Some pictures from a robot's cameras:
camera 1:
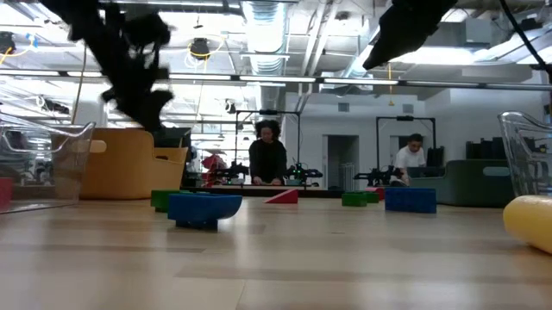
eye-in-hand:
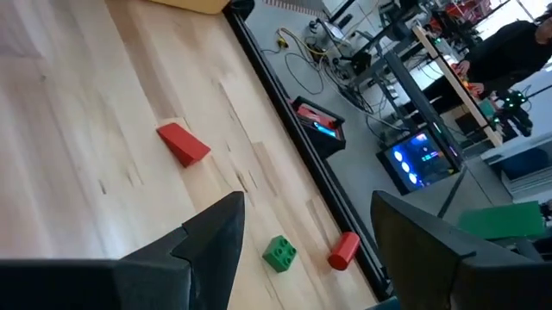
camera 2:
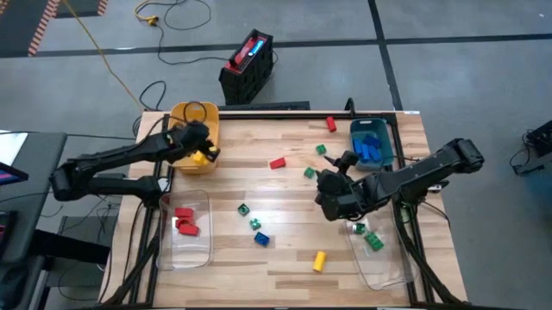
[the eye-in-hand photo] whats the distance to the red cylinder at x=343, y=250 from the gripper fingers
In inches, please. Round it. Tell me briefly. Approximately 14 in.
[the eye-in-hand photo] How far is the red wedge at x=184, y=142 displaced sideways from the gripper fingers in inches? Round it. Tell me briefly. 5 in left, approximately.
